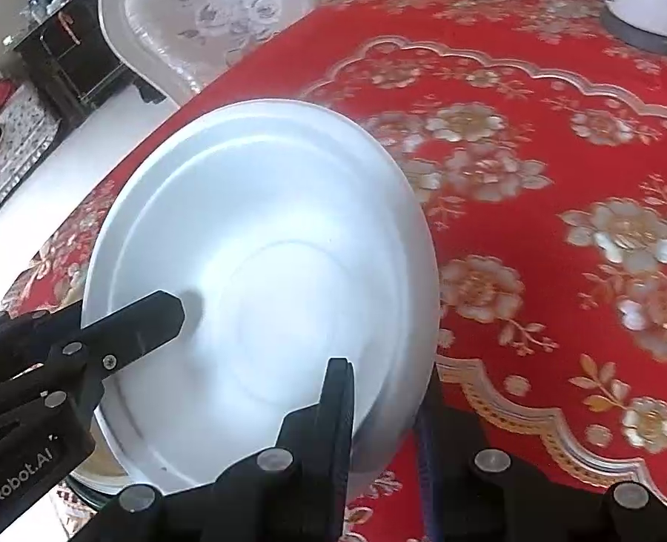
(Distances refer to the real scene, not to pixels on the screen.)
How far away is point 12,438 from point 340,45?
502mm

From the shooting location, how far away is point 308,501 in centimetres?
7.4

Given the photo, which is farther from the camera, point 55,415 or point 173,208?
point 173,208

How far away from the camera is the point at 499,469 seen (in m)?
0.074

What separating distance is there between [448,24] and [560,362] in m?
0.391

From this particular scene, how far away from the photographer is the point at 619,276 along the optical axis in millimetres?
224

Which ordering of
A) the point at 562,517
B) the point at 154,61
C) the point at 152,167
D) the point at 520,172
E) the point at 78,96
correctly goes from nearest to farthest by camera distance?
the point at 562,517 < the point at 152,167 < the point at 520,172 < the point at 154,61 < the point at 78,96

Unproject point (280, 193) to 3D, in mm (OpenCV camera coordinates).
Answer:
(-19, -27, 160)

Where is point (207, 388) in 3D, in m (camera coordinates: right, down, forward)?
(-0.049, 0.045, 0.168)

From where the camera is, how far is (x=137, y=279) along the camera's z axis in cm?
17.0

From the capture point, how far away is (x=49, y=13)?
2.403m

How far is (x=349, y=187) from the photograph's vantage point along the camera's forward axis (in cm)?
13.6

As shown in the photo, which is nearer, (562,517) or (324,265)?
(562,517)

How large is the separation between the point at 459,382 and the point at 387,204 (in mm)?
145

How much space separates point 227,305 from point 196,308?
0.044 feet

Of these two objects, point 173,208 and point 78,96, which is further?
point 78,96

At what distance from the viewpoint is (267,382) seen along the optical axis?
0.165 metres

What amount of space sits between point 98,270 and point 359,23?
47.2 cm

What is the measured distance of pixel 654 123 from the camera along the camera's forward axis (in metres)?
0.271

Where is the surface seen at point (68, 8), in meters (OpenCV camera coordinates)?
(-1.836, -1.716, 2.323)

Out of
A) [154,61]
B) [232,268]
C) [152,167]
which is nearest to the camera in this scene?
[152,167]

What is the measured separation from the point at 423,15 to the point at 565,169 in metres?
0.303

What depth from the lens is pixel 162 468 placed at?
0.470 feet
